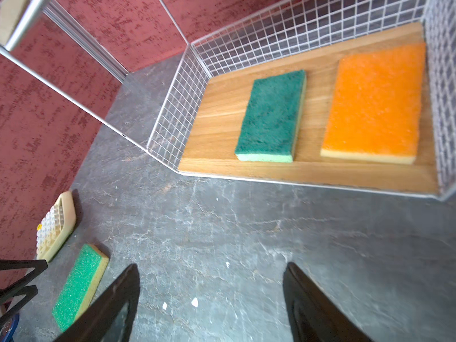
1. Would denying that the orange sponge near 372,131 is to the left of the light green sponge near 77,293 be a mistake?
Options: no | yes
no
2. To set a cup at the far left of the pair in the image, next to which object should it go, the orange sponge near 372,131 or the light green sponge near 77,293?
Options: the orange sponge | the light green sponge
the light green sponge
3. Treating the picture as a map oriented with north at the top, which is further south: the light green sponge near 77,293 or the orange sponge near 372,131?
Options: the light green sponge | the orange sponge
the light green sponge
4. Which would a lidar pulse from the camera bounce back from later: the orange sponge near 372,131 or the light green sponge near 77,293?
Options: the orange sponge | the light green sponge
the light green sponge
5. Treating the image as a 2D array with row 0 at the bottom, is the orange sponge near 372,131 in a higher-numbered row than the light green sponge near 77,293?
Options: no | yes
yes
